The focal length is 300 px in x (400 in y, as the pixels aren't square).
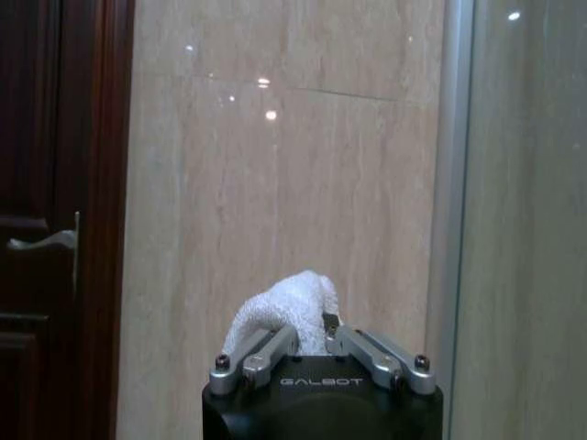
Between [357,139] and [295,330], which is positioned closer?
[295,330]

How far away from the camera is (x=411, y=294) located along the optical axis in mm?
497

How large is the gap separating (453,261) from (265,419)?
17.07 inches

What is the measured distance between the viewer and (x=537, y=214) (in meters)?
0.530

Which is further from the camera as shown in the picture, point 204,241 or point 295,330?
point 204,241

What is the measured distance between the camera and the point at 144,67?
0.484m

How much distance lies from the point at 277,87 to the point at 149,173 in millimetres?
234

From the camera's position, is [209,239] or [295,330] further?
[209,239]

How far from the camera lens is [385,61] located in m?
0.495

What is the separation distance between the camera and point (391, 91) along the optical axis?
0.495 meters

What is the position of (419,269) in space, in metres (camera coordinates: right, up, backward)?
(0.208, -0.054, -0.497)

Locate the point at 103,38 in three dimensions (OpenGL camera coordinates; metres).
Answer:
(-0.302, 0.220, -0.464)

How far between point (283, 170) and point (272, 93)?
0.318ft

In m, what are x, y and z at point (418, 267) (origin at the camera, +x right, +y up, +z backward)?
(0.206, -0.052, -0.497)

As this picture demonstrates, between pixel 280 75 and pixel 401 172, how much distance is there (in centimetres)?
23.5

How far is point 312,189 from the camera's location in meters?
0.492

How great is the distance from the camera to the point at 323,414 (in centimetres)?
11.4

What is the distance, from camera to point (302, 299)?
7.30 inches

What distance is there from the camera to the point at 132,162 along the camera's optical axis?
1.585 ft

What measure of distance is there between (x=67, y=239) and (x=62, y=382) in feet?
0.708

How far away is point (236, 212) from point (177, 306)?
150 millimetres
